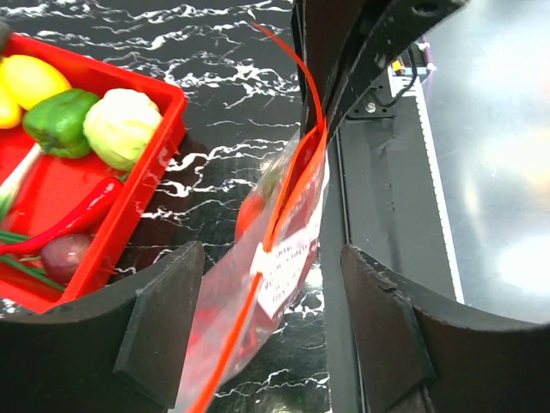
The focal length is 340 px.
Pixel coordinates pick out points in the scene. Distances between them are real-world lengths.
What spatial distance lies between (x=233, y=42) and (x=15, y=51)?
0.299m

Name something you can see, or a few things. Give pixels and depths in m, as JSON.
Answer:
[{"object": "green pepper", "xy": [58, 120], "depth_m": 0.402}, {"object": "purple onion", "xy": [64, 254], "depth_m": 0.363}, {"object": "red chili", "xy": [82, 215], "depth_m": 0.402}]

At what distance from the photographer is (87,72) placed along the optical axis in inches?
17.15

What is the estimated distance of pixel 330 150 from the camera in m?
0.473

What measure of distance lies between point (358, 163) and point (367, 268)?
1.186ft

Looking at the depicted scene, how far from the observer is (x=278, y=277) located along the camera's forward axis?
7.70 inches

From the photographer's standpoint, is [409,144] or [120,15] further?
[120,15]

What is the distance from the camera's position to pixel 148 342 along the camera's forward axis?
0.286 ft

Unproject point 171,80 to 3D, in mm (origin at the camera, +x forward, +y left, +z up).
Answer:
(511, 161, 198)

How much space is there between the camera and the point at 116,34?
0.542 m

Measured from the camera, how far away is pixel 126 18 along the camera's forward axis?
0.552 m

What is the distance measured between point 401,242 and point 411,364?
373mm

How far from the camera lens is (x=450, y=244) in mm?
422

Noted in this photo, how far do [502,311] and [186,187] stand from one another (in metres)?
0.424

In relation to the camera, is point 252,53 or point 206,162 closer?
point 206,162

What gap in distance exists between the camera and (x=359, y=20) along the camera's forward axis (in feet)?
0.403

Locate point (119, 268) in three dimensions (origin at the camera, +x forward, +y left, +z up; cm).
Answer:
(42.1, 19.9, -7.4)
